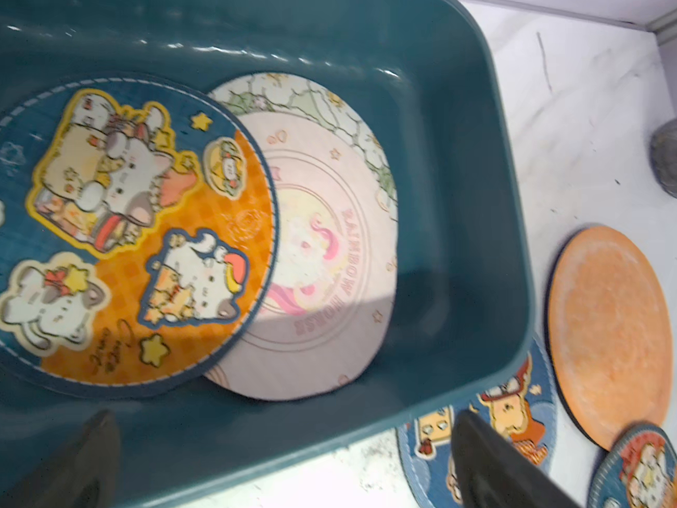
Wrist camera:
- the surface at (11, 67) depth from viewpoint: 16.6 cm.
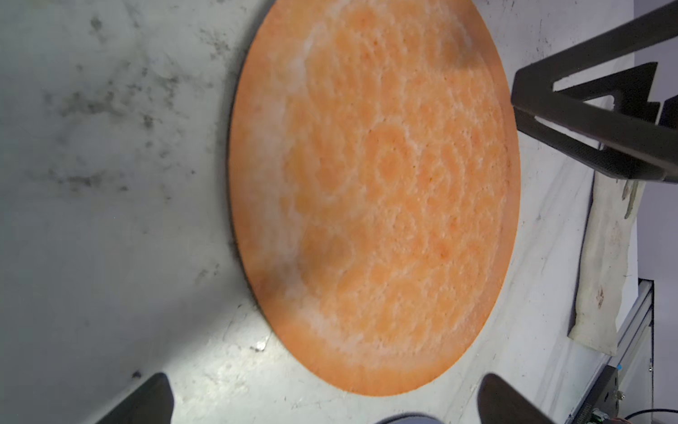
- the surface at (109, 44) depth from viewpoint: 9.3 cm.
